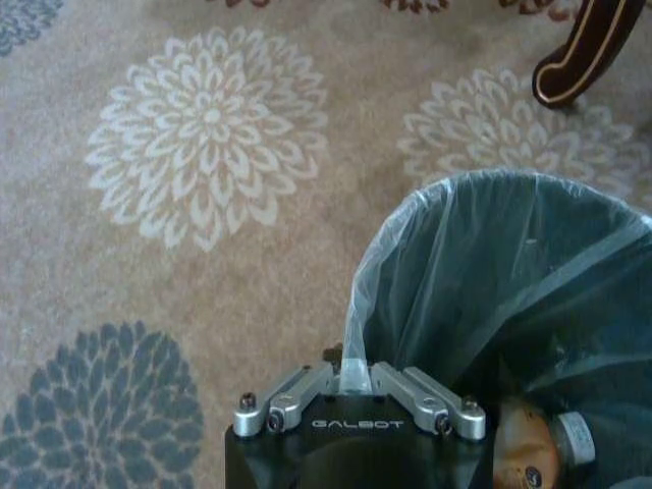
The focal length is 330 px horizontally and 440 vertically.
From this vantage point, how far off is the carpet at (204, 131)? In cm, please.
59.1 centimeters, roughly.
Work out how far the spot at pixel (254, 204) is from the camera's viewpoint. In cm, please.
Maybe 52.6 centimeters.
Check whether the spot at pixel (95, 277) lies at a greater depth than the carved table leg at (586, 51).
Nope
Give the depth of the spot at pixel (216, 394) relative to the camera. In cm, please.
Depth: 40.8 centimeters.
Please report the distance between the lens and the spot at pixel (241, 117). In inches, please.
Estimated at 23.9 inches.
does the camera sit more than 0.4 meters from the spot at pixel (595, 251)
Nope
